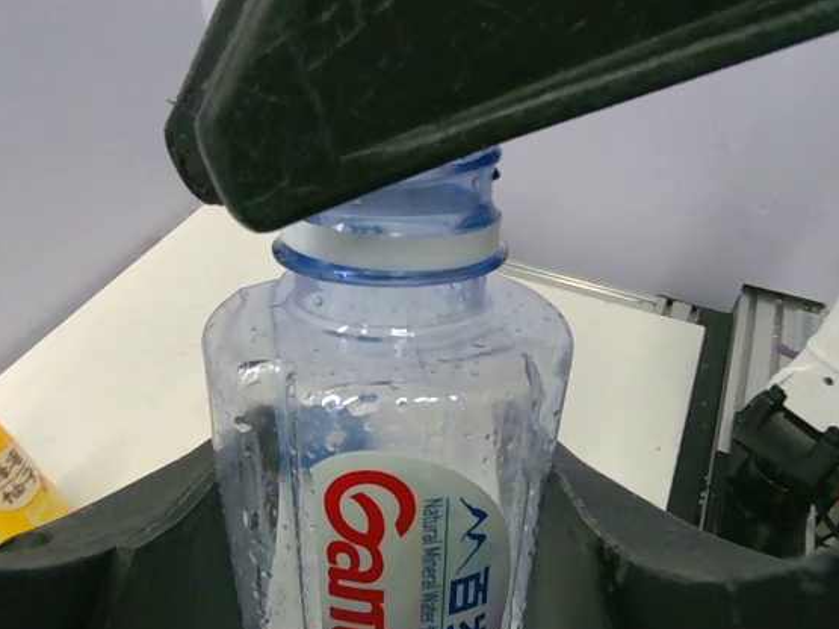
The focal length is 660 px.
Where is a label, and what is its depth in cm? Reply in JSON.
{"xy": [411, 526], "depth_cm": 8.1}
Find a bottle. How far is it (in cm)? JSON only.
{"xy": [2, 496], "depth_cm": 48.5}
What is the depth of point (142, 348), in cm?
74.8
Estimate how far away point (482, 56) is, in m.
0.065
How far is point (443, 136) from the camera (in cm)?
6.7
